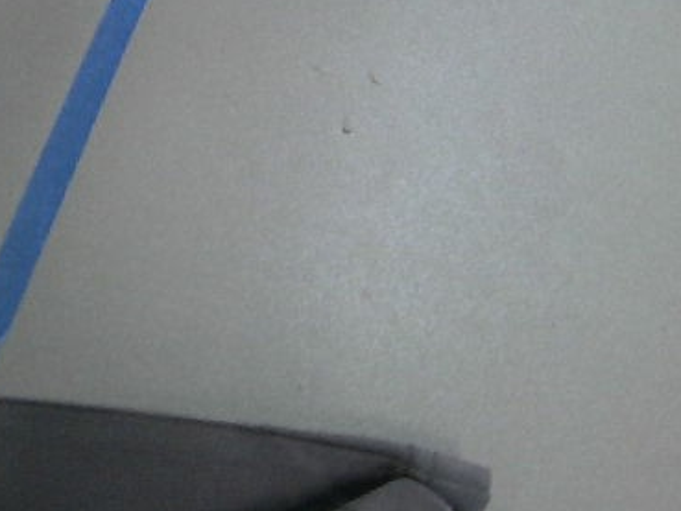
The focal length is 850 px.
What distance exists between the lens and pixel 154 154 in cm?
23.0

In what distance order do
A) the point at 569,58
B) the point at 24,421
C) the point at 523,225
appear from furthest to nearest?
1. the point at 569,58
2. the point at 523,225
3. the point at 24,421

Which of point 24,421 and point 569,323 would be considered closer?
point 24,421

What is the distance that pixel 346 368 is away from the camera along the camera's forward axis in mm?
227

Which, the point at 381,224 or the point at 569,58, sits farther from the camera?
the point at 569,58

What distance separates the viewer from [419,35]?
0.276 m

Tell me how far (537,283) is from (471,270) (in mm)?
21

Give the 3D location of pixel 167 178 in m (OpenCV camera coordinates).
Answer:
(-0.047, -0.021, 0.229)

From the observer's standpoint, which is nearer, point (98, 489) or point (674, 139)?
point (98, 489)

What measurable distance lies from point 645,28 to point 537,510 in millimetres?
174

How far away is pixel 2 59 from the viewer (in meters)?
0.226

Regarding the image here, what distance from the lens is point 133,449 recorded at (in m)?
0.202

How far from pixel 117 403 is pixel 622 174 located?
6.82 inches

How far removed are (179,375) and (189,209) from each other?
0.149 ft

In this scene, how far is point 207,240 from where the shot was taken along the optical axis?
0.743ft

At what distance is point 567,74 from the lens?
289mm

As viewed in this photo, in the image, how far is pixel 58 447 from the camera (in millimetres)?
196

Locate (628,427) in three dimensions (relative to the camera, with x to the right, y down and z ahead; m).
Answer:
(0.078, 0.047, 0.249)

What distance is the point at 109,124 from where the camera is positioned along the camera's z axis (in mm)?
229

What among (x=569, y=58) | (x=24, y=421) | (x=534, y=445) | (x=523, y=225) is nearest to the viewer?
(x=24, y=421)

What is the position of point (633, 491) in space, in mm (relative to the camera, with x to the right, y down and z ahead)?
(77, 62, 242)

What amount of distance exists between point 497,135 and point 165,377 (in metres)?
0.129

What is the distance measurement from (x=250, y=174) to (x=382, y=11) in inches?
3.04
